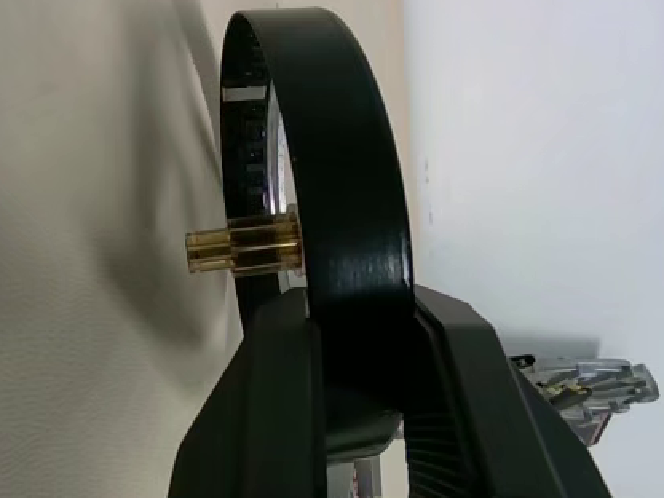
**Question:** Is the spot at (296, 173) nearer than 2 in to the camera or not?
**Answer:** No.

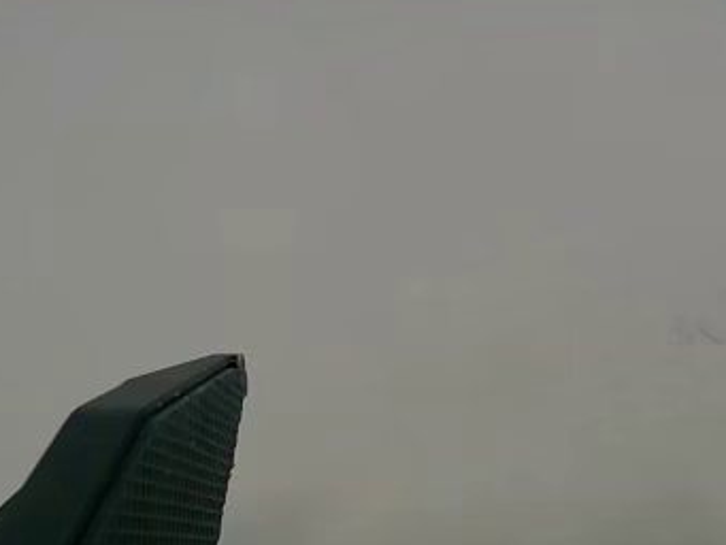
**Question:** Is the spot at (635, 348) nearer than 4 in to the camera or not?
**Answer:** No.

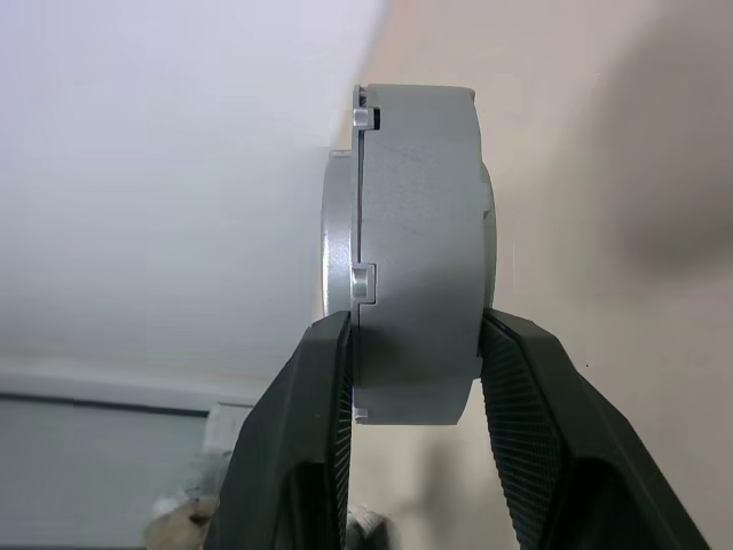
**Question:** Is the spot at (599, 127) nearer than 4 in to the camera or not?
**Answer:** No.

